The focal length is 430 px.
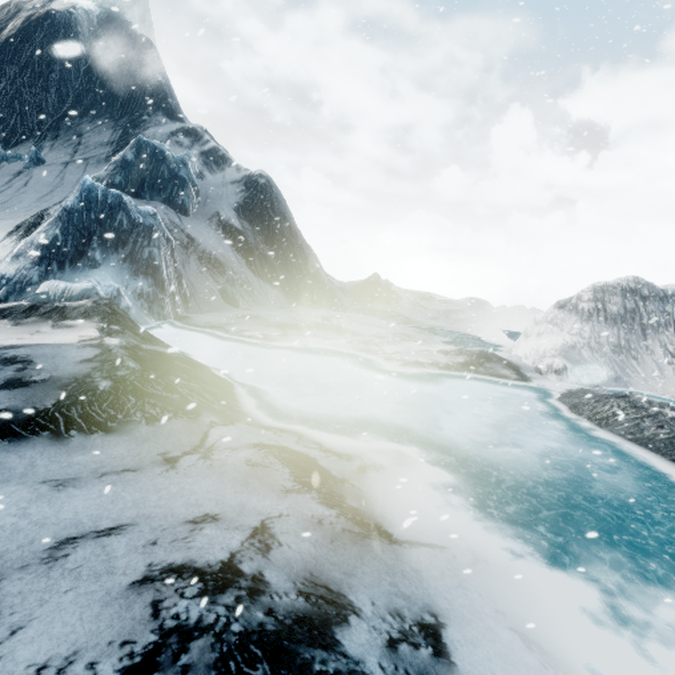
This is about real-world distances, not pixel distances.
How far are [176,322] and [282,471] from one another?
50.5 feet

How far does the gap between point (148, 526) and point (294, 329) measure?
15996 mm

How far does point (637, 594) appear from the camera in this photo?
16.2 feet

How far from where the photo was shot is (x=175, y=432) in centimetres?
713

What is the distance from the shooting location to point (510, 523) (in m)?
6.15

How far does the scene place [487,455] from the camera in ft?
29.1

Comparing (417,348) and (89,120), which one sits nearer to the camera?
(417,348)

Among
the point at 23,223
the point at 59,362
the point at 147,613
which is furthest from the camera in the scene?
the point at 23,223

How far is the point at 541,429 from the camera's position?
11045 mm

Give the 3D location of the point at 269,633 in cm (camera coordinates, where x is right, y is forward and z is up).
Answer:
(-48, 332, -215)

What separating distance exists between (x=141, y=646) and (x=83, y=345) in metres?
8.11

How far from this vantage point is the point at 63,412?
22.5 ft

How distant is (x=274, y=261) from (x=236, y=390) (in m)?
22.2

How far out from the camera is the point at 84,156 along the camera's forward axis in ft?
110

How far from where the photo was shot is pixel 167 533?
14.4 feet

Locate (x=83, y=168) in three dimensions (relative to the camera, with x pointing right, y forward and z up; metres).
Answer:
(-18.67, 32.41, 12.60)

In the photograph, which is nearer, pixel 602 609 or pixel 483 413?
pixel 602 609

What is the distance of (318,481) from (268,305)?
2164cm

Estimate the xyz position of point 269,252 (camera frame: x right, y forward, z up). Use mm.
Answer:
(-4872, 31498, 6326)

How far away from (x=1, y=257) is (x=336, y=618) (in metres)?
21.8

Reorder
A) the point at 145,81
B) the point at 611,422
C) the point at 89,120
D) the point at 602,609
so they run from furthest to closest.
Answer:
the point at 145,81 → the point at 89,120 → the point at 611,422 → the point at 602,609

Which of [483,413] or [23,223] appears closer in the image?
[483,413]

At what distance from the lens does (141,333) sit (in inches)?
518
